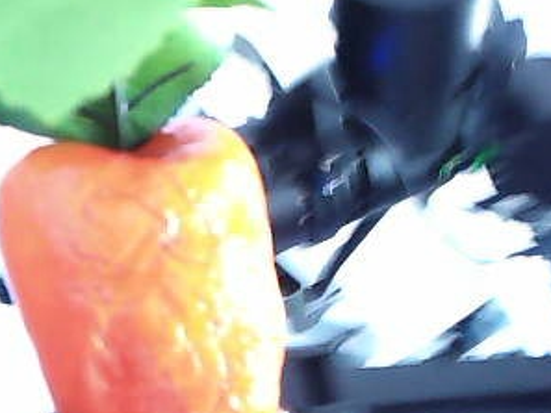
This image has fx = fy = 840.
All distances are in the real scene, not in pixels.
As the crow flies, the spot at (295, 110) to the spot at (338, 106) is 2 cm.
From the viewpoint of this photo, the spot at (34, 32) is 9 cm away.
The segment joining the spot at (58, 354) and the spot at (316, 154) has a length of 29 cm.
The camera is separated from the spot at (316, 154) by 40 cm.
The segment joining the spot at (12, 149) and the spot at (80, 260) has a length of 52 cm.
Out of the spot at (58, 354) and the spot at (12, 149), the one further from the camera is the spot at (12, 149).
Comparing the spot at (338, 106) with the spot at (80, 260), the object at greater depth is the spot at (338, 106).
The image puts the spot at (295, 110) at a depth of 39 cm.
